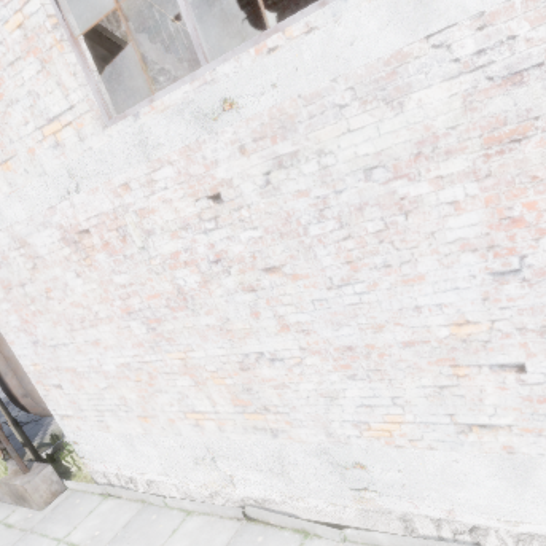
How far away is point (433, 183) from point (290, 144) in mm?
1116

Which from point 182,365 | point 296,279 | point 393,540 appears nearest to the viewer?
point 296,279

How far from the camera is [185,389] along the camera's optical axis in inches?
236

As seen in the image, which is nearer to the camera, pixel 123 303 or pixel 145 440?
pixel 123 303

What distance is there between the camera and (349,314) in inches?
173

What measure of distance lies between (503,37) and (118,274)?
4186mm

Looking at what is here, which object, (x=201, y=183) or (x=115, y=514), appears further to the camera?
(x=115, y=514)

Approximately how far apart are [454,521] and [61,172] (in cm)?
535

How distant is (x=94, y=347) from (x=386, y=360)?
402cm

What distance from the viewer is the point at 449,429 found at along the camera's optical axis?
14.2ft

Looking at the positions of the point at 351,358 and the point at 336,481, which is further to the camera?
the point at 336,481

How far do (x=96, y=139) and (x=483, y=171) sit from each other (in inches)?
137

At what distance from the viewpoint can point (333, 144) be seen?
12.8ft

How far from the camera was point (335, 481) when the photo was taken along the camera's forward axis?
17.5ft

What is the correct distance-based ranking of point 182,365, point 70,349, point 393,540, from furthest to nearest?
point 70,349, point 182,365, point 393,540

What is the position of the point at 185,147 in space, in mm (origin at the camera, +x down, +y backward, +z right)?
(-1030, -4596, -756)

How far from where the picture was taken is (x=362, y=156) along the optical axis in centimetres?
384

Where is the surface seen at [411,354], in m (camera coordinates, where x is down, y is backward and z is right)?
(0.70, -4.24, 1.16)

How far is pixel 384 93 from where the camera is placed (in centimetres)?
361

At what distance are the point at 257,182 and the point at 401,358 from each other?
1910mm

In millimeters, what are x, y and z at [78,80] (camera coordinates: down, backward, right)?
(-1686, -4946, -1765)

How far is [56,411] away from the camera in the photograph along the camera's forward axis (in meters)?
7.98

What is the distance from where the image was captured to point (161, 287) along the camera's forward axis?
17.9 ft
